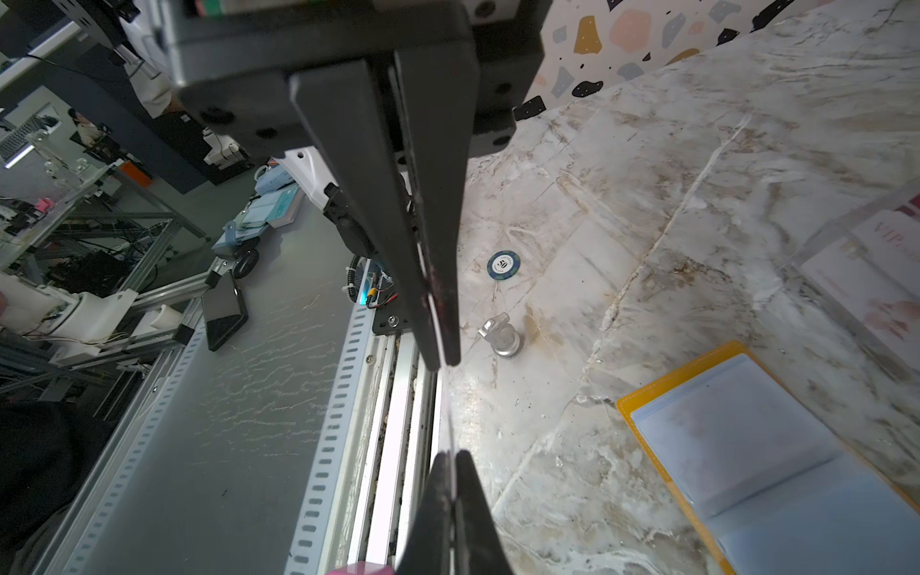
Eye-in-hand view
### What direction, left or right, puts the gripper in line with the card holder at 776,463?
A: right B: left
A

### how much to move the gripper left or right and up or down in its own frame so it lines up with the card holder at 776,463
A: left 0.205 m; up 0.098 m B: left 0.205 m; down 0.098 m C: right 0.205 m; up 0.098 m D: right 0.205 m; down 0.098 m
D

